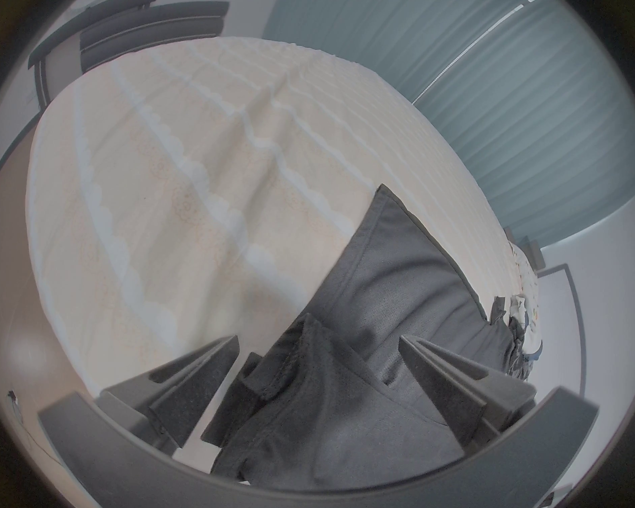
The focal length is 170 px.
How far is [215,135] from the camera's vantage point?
0.120m

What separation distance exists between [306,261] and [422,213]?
218 millimetres

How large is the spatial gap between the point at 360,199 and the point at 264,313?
0.149 m

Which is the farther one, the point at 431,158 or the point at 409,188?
the point at 431,158

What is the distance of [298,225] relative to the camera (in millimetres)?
139

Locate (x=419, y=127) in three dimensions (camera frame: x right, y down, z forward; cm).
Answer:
(37.5, -46.7, 50.0)

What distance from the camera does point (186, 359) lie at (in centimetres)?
5.7

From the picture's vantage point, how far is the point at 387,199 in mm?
196

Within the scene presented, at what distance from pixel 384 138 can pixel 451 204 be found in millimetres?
218

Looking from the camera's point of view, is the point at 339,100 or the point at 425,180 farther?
the point at 425,180

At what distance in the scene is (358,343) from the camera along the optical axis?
11.8 centimetres

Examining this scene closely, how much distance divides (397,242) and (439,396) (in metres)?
0.154

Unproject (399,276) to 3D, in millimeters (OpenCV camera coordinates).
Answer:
(82, 22, 164)

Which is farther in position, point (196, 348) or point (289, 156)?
point (289, 156)

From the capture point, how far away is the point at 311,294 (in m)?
0.124

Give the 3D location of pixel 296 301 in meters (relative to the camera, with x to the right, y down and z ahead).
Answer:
(-0.015, 0.033, 0.118)

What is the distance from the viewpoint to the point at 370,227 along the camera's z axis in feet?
0.547

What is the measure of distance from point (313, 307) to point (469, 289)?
295mm

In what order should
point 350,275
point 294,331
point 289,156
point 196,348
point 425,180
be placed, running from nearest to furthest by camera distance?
point 196,348 < point 294,331 < point 350,275 < point 289,156 < point 425,180

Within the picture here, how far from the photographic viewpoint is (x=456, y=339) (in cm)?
18.6

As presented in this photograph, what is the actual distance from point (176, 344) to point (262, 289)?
0.063m

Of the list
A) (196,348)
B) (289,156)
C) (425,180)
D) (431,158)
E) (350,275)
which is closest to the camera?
(196,348)

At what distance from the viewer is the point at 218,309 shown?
0.304 ft
